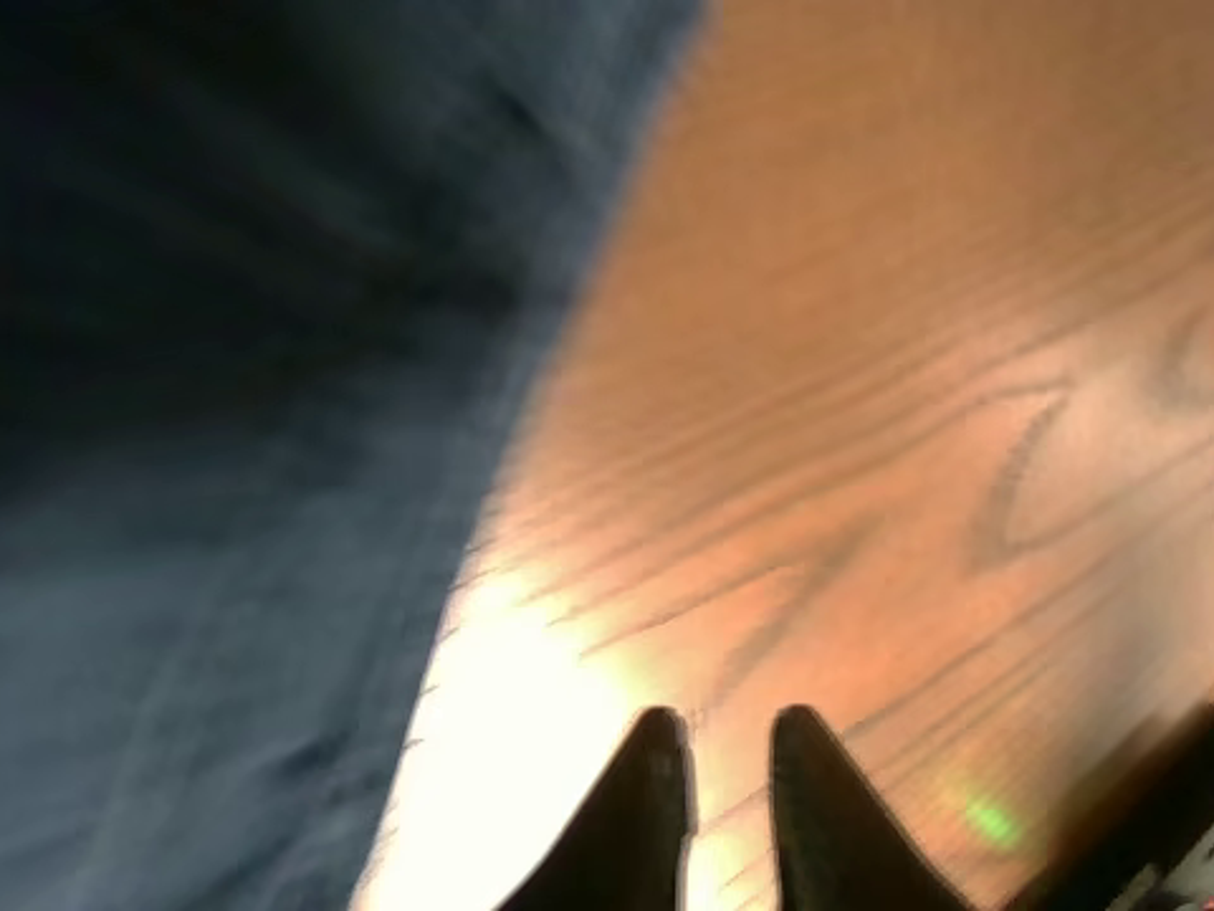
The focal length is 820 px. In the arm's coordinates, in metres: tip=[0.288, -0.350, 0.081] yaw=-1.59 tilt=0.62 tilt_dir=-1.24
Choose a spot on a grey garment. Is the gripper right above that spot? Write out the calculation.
Grey garment: pixel (264, 201)
Going straight down, the gripper lands at: (488, 535)
Offset right in the image ≈ -0.032 m
Offset up in the image ≈ 0.062 m
Image right, in the arm's axes = (cos(yaw), sin(yaw)) = (cos(-1.59), sin(-1.59)) = (-0.019, -1.000)
Image up, in the arm's axes = (-sin(yaw), cos(yaw)) = (1.000, -0.019)
Move = offset right · image right + offset up · image up = -0.032 · (-0.019, -1.000) + 0.062 · (1.000, -0.019) = (0.063, 0.031) m
New position = tip + move = (0.288, -0.350) + (0.063, 0.031) = (0.351, -0.319) m
Distance to move = √(0.063² + 0.031²) = 0.070 m
Lined up (within 0.02 m)? 0.070 ≥ 0.02, so no
